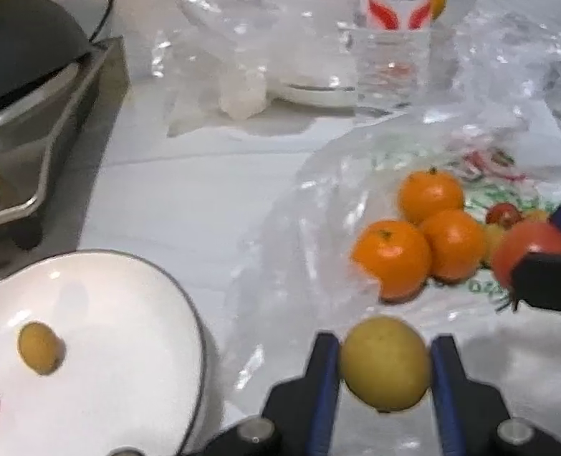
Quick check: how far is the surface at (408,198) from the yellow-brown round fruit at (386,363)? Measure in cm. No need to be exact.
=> 18
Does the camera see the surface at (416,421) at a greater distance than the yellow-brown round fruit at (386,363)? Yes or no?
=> Yes.
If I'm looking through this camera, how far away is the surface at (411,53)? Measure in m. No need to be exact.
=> 0.33
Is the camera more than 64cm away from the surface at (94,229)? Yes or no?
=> No.
